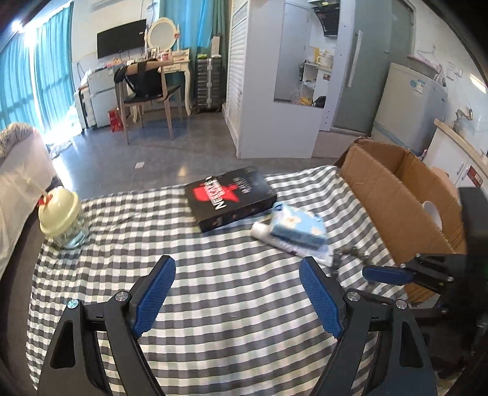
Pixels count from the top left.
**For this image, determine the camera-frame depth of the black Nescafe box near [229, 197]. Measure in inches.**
10.2 in.

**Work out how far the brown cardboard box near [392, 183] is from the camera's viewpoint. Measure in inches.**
8.0 in.

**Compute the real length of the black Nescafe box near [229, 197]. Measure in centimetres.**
12.0 cm.

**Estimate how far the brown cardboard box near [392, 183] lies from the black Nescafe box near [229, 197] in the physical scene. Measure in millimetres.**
244 mm.

